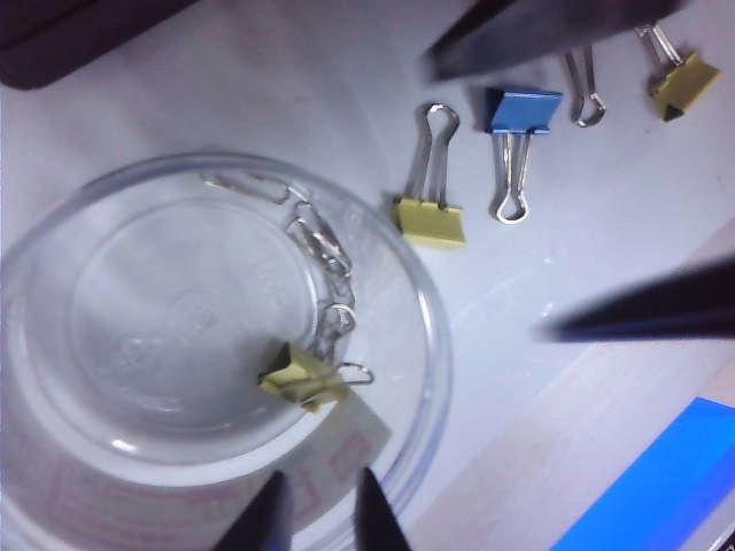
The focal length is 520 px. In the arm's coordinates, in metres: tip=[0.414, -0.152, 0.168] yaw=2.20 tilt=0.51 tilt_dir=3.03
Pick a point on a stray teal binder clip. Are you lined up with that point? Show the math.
Stray teal binder clip: at (521, 114)
Going straight down, the gripper lands at: (259, 356)
Offset right in the image ≈ 0.091 m
Offset up in the image ≈ 0.085 m
Image right, in the arm's axes = (cos(yaw), sin(yaw)) = (cos(2.20), sin(2.20)) = (-0.589, 0.808)
Image up, in the arm's axes = (-sin(yaw), cos(yaw)) = (-0.808, -0.589)
Move = offset right × image right + offset up × image up = 0.091 × (-0.589, 0.808) + 0.085 × (-0.808, -0.589) = (-0.122, 0.023) m
New position = tip + move = (0.414, -0.152) + (-0.122, 0.023) = (0.292, -0.129) m
Distance to move = √((-0.122)² + 0.023²) = 0.124 m
Lined up (within 0.02 m)? 0.124 ≥ 0.02, so no
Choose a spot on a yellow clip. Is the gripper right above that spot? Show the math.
Yellow clip: at (425, 223)
Going straight down, the gripper lands at: (259, 356)
Offset right in the image ≈ 0.055 m
Offset up in the image ≈ 0.045 m
Image right, in the arm's axes = (cos(yaw), sin(yaw)) = (cos(2.20), sin(2.20)) = (-0.589, 0.808)
Image up, in the arm's axes = (-sin(yaw), cos(yaw)) = (-0.808, -0.589)
Move = offset right × image right + offset up × image up = 0.055 × (-0.589, 0.808) + 0.045 × (-0.808, -0.589) = (-0.069, 0.018) m
New position = tip + move = (0.414, -0.152) + (-0.069, 0.018) = (0.345, -0.134) m
Distance to move = √((-0.069)² + 0.018²) = 0.071 m
Lined up (within 0.02 m)? 0.071 ≥ 0.02, so no
